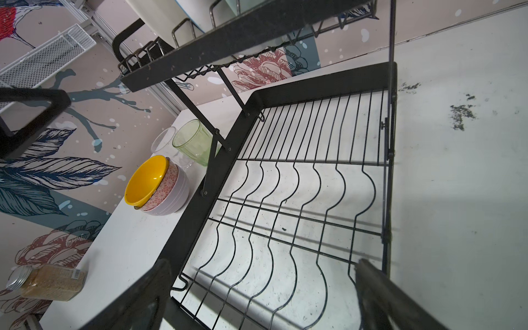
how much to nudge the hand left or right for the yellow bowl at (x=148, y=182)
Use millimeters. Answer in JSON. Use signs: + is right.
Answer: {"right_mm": -247}
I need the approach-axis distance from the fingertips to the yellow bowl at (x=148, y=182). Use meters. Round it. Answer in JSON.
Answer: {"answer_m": 0.28}
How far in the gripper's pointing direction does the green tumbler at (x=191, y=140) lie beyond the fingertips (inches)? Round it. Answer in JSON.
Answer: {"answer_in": 13}
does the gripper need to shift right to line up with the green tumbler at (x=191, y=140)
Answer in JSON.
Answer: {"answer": false}
